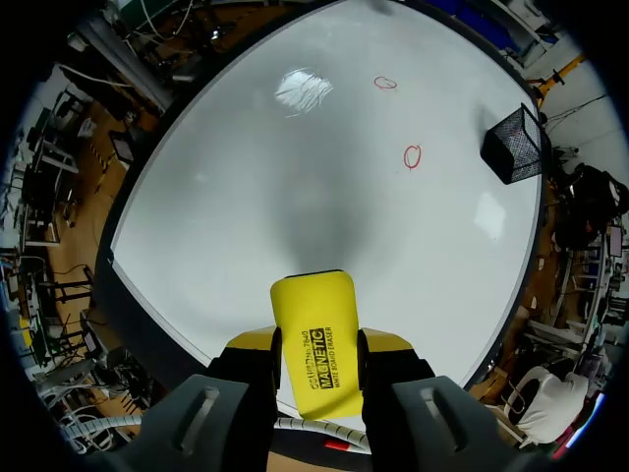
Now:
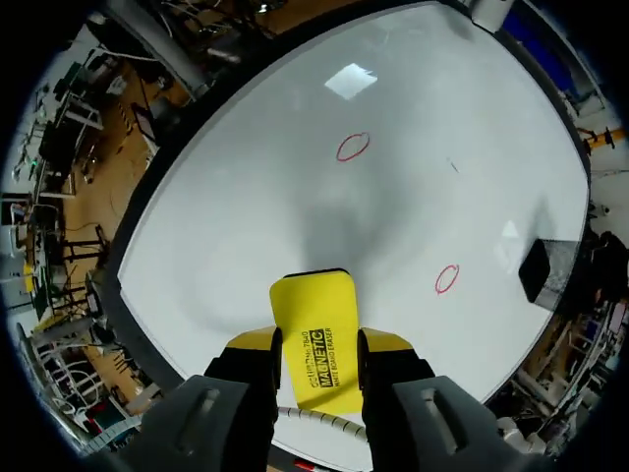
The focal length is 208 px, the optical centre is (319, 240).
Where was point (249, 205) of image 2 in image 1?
[238, 131]
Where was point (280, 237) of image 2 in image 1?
[265, 145]
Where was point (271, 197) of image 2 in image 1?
[255, 122]
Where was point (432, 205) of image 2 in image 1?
[379, 107]
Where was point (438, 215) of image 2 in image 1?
[386, 113]
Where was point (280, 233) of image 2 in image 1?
[265, 142]
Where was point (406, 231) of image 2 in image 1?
[364, 124]
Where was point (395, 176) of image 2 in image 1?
[345, 95]
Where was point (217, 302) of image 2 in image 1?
[212, 218]
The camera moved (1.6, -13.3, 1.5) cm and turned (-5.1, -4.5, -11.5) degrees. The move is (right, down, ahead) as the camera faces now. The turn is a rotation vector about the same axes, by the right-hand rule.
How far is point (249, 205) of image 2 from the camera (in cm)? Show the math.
In image 1: (238, 131)
Lens distortion: too large to triangulate
Depth ≈ 19.2 cm
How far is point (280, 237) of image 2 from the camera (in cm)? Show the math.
In image 1: (265, 145)
Lens distortion: too large to triangulate
Depth ≈ 19.1 cm
